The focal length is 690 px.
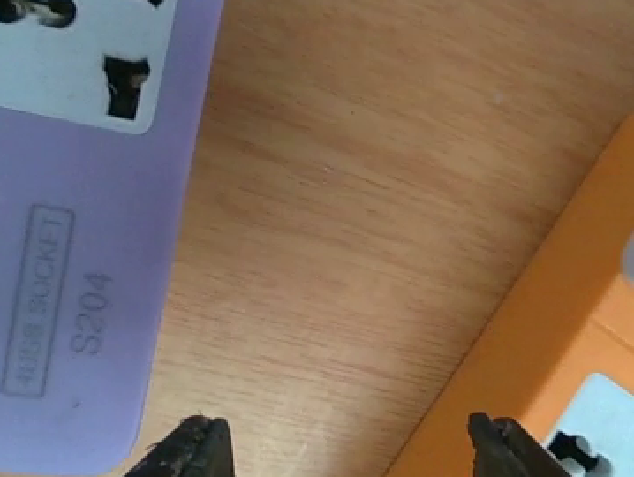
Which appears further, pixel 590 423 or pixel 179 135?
pixel 590 423

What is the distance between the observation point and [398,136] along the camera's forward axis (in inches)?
6.11

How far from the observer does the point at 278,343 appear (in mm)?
158

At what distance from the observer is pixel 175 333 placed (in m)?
0.153

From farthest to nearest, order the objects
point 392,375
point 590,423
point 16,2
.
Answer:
point 392,375 → point 590,423 → point 16,2

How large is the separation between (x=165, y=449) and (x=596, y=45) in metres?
0.135

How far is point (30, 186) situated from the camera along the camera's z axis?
11.3 cm

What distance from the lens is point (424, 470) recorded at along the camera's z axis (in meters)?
0.155

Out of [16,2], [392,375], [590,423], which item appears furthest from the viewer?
[392,375]

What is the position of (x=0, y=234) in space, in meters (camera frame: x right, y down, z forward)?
(-0.051, -0.001, 0.113)

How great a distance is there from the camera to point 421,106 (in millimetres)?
155

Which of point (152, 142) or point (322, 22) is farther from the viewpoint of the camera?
point (322, 22)

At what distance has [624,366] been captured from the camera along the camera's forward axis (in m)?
0.141

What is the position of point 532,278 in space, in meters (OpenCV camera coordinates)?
(0.051, 0.009, 0.161)

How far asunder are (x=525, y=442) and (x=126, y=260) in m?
0.070

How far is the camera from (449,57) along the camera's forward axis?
0.154 m

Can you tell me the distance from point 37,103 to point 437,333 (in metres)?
0.101

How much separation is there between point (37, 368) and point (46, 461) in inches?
0.66

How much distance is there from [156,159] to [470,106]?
7.6 cm

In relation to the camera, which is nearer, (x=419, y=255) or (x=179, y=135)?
(x=179, y=135)

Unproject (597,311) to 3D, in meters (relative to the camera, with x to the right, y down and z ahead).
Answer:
(0.057, 0.015, 0.138)

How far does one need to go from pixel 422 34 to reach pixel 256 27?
37mm

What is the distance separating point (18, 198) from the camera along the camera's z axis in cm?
11.3
